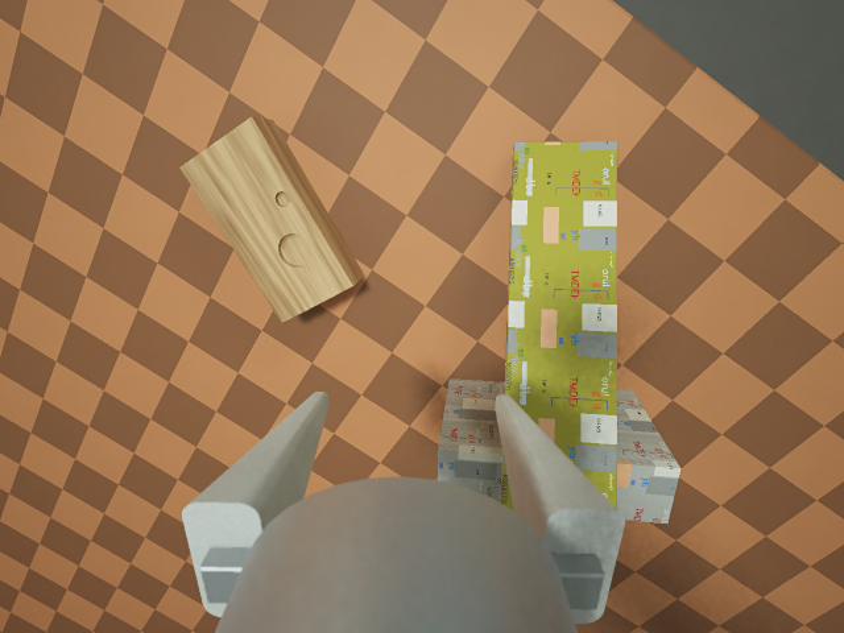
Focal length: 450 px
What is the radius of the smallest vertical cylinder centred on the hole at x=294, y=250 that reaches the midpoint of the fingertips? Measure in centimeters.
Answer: 9.6
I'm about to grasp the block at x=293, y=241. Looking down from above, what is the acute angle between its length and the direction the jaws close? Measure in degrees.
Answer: 60
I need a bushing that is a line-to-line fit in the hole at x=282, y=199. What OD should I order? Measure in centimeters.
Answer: 0.9
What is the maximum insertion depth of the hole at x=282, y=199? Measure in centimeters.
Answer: 0.4
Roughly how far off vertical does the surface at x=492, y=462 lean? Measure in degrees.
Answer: 90
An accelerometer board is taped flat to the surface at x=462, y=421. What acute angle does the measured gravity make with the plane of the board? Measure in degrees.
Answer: 0
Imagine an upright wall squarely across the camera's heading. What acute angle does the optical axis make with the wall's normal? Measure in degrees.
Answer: 68
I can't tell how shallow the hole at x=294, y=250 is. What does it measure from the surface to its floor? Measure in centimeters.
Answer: 0.4
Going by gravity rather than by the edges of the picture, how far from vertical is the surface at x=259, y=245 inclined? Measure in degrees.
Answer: 90
